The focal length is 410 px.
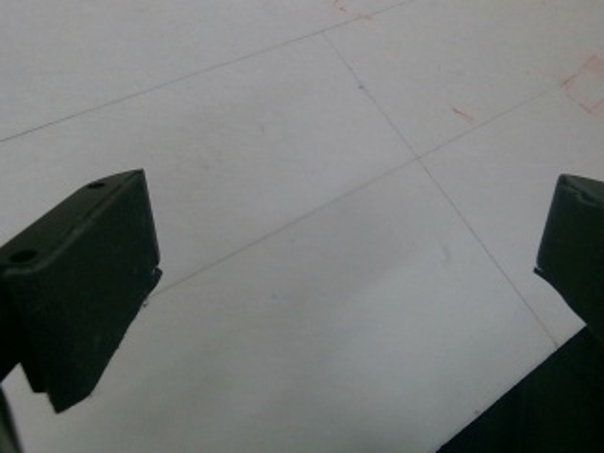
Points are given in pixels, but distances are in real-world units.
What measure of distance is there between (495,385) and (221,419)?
0.362ft

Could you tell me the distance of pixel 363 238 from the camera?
0.183 m

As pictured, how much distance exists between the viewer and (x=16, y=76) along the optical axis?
0.632 ft

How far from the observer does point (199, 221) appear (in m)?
0.176

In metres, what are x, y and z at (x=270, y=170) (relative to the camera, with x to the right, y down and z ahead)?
(-0.014, -0.026, 0.190)

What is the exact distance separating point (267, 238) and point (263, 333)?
0.040 meters

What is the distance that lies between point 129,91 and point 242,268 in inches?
4.04

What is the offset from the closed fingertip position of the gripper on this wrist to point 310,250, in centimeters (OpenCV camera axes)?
(-0.6, 1.5, 7.1)

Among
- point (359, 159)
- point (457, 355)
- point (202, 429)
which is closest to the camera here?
point (202, 429)

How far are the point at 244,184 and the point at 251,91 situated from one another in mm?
52

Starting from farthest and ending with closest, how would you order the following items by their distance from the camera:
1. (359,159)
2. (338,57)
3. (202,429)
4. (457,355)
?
1. (338,57)
2. (359,159)
3. (457,355)
4. (202,429)

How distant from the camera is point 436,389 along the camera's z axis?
0.531ft

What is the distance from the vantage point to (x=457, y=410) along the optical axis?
0.160 meters

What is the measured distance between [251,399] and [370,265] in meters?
0.073

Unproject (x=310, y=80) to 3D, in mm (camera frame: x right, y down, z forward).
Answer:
(5, -76, 214)

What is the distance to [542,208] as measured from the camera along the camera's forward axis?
201mm

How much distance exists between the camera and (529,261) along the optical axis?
18.9cm

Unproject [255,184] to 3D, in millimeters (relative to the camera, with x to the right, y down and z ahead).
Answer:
(-21, -19, 187)

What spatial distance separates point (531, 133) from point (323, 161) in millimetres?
120

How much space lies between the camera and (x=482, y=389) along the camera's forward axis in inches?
6.45

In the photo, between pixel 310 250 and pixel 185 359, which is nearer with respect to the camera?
pixel 185 359

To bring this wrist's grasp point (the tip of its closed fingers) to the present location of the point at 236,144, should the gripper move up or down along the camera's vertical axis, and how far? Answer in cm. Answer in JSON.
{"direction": "up", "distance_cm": 3.4}

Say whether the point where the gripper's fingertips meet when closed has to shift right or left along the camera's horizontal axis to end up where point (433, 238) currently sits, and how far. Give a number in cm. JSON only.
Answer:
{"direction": "right", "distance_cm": 5.1}

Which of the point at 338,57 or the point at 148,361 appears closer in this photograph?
the point at 148,361

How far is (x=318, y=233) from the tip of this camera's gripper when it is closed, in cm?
7.4

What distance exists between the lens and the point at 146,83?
200 millimetres

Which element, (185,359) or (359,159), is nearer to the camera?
(185,359)
